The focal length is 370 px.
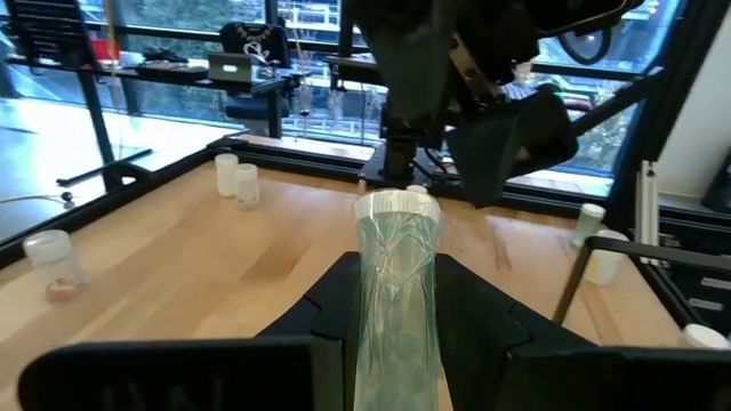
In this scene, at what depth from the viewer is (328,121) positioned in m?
3.025

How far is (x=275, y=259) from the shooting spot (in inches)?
17.78

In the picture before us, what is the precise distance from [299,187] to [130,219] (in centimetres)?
25.6

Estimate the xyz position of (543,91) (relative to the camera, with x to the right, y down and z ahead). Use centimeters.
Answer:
(9.6, -6.5, 20.2)

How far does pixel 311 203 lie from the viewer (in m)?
0.593

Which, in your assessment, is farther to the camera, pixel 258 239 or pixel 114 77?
pixel 114 77

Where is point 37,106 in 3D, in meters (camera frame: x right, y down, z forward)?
(-3.310, -1.024, 3.649)

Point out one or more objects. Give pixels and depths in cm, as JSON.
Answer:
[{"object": "bottle", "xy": [393, 284], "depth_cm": 9.8}]

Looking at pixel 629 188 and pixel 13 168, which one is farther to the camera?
pixel 13 168

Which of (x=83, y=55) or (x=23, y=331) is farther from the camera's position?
(x=83, y=55)

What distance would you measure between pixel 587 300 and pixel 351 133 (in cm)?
275.3

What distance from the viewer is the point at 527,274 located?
0.460 meters

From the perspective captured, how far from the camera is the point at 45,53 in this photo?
219.2 cm

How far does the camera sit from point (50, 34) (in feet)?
7.023

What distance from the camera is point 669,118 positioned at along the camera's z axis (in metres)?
0.518

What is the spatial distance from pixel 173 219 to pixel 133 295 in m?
0.162

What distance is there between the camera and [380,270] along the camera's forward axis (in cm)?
10.0

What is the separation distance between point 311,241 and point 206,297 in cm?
15.1
